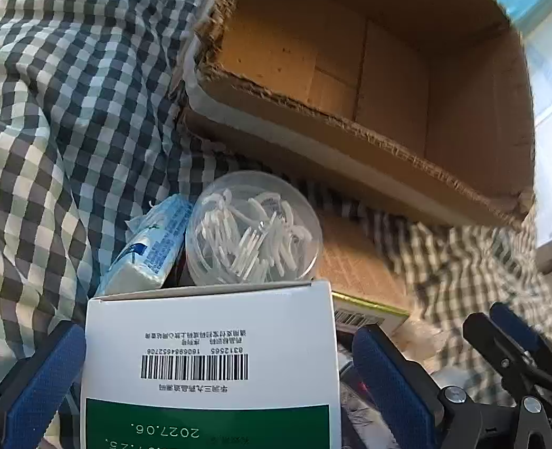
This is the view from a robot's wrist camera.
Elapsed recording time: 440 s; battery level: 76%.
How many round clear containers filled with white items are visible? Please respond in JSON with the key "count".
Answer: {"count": 1}
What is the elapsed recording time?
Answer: The elapsed recording time is 440 s.
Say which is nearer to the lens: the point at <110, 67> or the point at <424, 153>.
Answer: The point at <110, 67>.
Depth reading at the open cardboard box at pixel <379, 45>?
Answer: Approx. 31.1 cm.
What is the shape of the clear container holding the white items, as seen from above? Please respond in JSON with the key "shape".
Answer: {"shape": "round"}
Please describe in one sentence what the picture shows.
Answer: A white and green box with a barcode is seen close up between dark gripper fingers, with a round clear container, a blue and white packet and an empty cardboard box behind it on checkered fabric.
